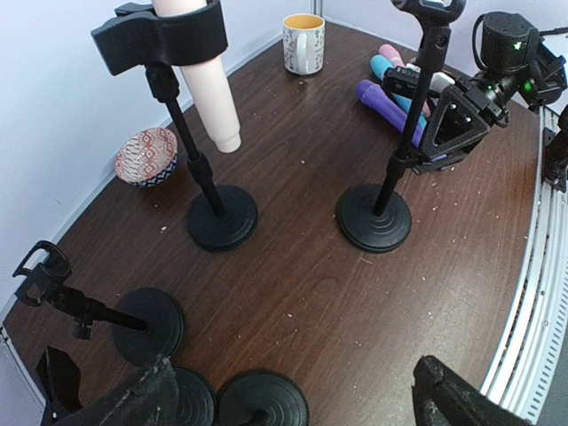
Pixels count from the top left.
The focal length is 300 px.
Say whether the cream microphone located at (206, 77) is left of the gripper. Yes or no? yes
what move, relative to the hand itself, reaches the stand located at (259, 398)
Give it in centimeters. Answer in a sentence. Measured from the fingertips in the gripper frame, the stand located at (259, 398) lies 4.1 cm to the left, 23.3 cm down and 13.5 cm forward.
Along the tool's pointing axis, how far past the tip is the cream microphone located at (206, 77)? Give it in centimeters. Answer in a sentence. Along the tool axis, the cream microphone located at (206, 77) sits beyond the tool tip by 16.3 cm.
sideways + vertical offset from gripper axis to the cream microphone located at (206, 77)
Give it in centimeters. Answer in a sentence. To line the gripper up with the cream microphone located at (206, 77) in its own frame, it should move 6.7 cm to the left and 10.3 cm up.
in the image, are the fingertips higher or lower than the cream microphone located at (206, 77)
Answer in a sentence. The fingertips are lower in the image.
